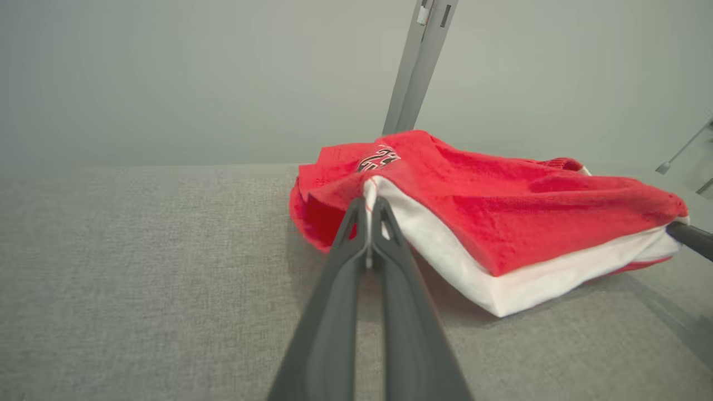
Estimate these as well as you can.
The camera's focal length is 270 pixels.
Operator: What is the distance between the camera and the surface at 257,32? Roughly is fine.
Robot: about 41 cm
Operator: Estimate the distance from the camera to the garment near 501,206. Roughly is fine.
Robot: about 20 cm
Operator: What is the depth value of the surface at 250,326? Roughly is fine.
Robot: about 14 cm
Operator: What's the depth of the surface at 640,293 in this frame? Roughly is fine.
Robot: about 21 cm
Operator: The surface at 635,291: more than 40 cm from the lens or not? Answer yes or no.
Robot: no
